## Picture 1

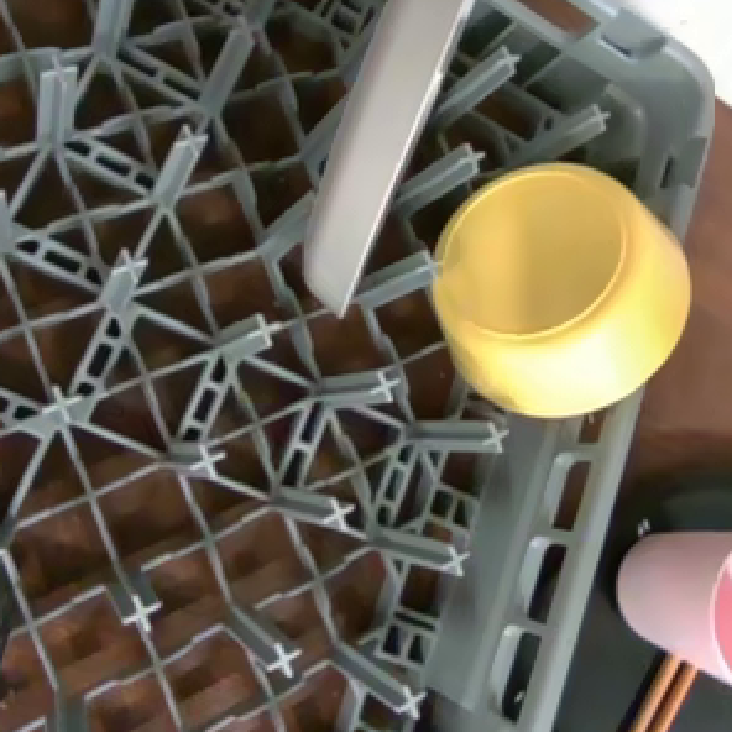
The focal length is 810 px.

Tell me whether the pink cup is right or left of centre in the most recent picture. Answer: right
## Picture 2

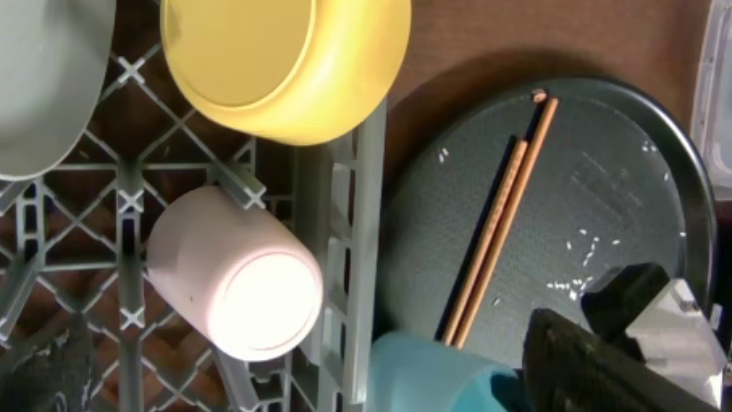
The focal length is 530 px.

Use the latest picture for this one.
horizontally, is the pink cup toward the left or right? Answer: left
